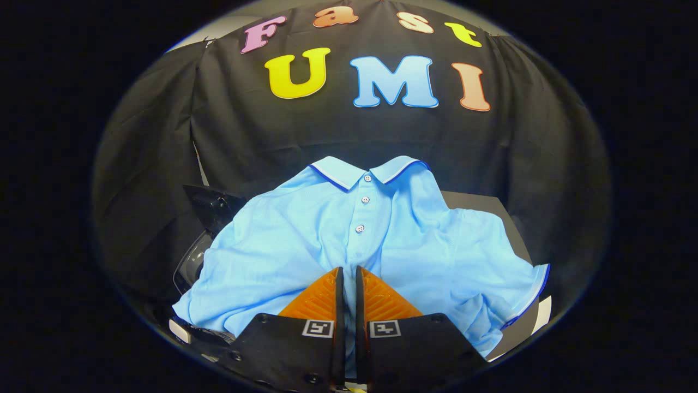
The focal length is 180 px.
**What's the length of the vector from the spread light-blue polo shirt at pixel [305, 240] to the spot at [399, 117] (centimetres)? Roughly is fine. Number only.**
70

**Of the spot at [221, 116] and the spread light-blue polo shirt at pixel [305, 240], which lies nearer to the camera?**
spread light-blue polo shirt at pixel [305, 240]

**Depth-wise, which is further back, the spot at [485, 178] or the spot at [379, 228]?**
spot at [485, 178]

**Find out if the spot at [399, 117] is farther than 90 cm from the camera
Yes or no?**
no

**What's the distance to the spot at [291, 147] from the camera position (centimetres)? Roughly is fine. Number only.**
80

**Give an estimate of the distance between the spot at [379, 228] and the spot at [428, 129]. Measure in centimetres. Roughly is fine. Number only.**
67

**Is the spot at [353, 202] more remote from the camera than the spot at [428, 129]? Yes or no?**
no

